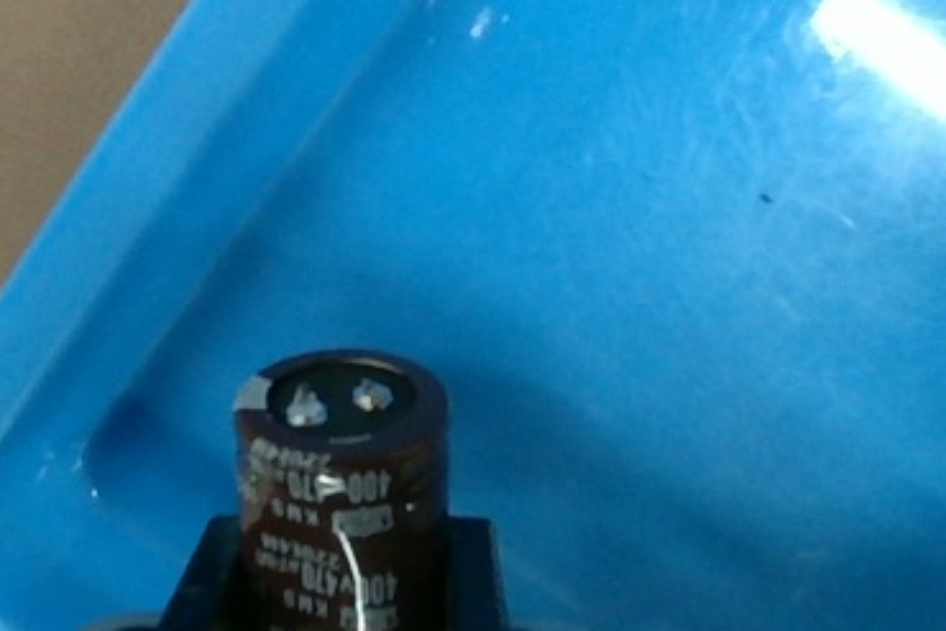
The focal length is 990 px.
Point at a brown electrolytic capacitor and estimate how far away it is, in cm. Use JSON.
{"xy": [338, 570], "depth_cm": 13.3}
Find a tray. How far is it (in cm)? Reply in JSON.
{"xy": [811, 254], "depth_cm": 16.7}
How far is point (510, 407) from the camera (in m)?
0.181
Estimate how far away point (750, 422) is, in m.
0.177
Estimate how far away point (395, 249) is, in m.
0.174
